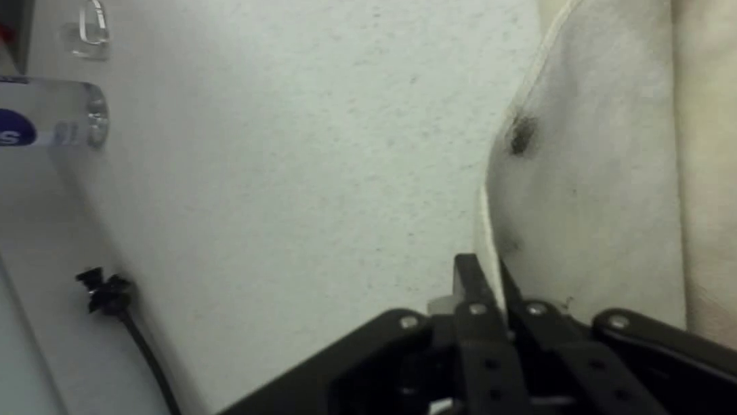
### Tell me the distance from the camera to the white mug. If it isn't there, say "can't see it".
can't see it

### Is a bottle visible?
yes

